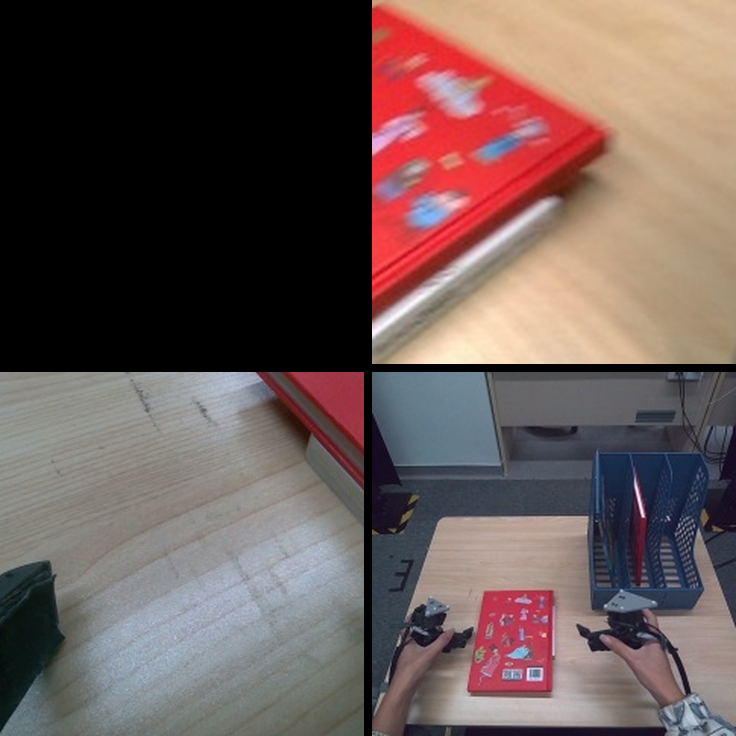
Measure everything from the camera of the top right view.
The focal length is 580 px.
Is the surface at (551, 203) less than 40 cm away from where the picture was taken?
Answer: yep
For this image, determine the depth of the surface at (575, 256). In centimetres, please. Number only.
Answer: 23.6
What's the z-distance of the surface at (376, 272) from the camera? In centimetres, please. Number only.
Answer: 19.5
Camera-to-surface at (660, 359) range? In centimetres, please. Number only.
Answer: 20.3
